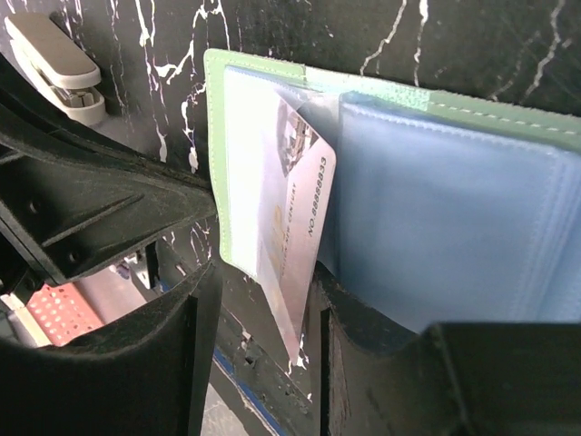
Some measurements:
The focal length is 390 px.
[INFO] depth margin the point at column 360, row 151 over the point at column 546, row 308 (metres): 0.024
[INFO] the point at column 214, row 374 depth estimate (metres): 0.315
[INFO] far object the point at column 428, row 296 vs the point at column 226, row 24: point at column 226, row 24
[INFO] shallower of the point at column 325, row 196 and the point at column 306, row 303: point at column 325, row 196
